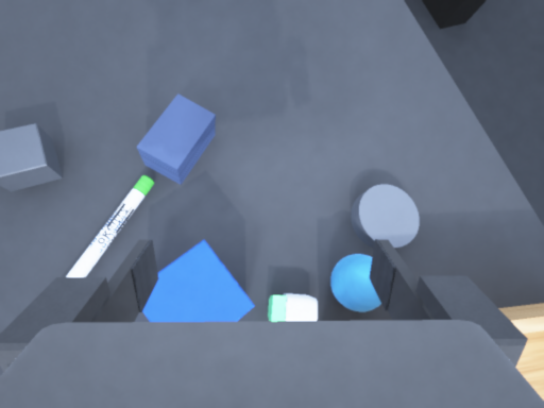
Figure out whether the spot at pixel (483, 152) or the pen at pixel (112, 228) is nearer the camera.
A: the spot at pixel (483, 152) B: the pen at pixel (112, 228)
B
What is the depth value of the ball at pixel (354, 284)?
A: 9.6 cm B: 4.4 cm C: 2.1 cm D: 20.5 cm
D
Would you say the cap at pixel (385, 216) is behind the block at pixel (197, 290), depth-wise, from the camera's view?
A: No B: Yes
B
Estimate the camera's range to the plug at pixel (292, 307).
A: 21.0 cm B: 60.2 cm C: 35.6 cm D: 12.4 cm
A
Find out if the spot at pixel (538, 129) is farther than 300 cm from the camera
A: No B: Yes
A
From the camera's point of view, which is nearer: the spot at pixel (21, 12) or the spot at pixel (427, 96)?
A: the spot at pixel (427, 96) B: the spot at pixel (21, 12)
B
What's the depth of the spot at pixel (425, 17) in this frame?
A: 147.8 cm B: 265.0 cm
A
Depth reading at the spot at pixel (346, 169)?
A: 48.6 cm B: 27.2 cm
B
